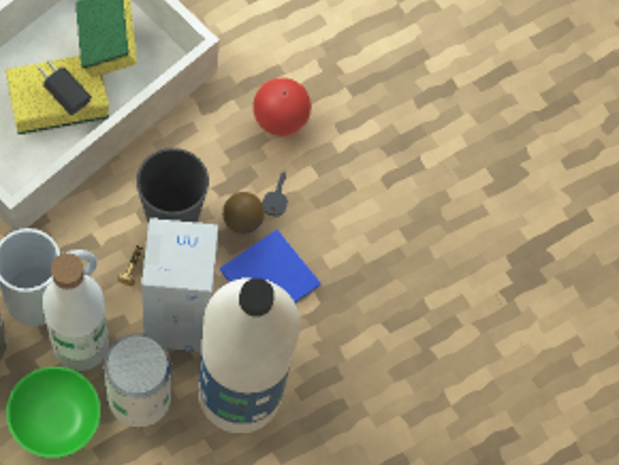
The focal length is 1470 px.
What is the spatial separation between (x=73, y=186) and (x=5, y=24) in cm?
20.4

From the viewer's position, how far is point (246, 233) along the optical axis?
1600mm

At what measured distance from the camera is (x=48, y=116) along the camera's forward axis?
63.47 inches

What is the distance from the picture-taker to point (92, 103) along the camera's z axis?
1621mm

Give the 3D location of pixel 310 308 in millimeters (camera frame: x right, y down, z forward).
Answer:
(1, 82, 1593)

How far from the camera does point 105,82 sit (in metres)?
1.670

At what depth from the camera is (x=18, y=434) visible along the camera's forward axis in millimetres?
1495

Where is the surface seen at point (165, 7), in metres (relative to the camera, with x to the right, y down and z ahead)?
(-0.161, -0.252, 1.647)

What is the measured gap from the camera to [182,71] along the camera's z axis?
63.28 inches

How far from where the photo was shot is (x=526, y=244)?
5.395 ft

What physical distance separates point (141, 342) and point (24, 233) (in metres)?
0.172

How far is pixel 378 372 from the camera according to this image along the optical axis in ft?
5.162

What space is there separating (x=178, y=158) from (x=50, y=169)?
0.450ft

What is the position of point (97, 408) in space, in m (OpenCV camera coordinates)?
(-0.219, 0.182, 1.506)

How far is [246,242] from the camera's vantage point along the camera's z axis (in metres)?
1.615
